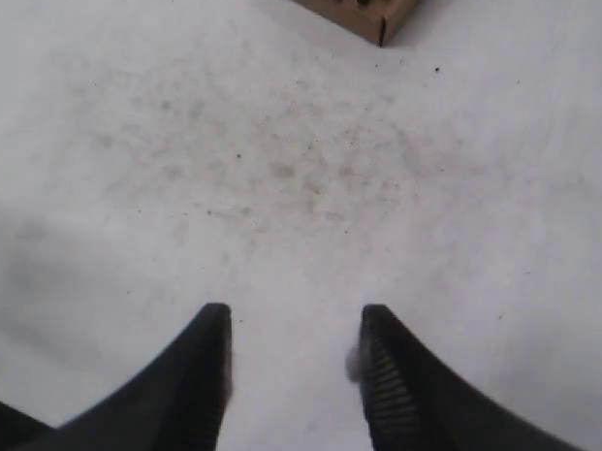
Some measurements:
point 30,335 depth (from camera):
0.402 metres
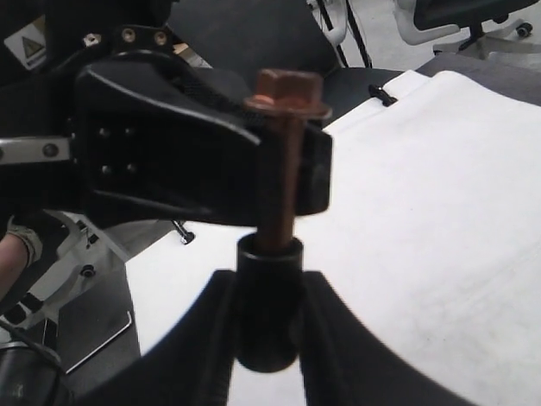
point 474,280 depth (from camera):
0.407 metres
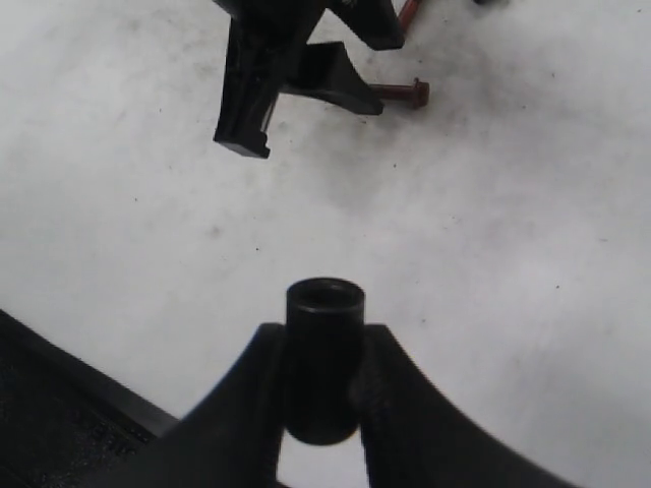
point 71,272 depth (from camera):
0.362 metres
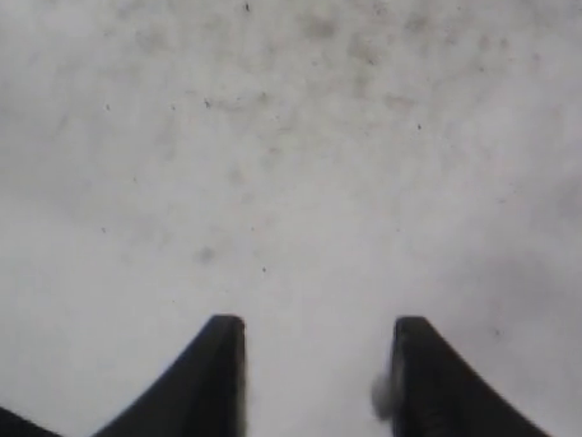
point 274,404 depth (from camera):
0.326 metres
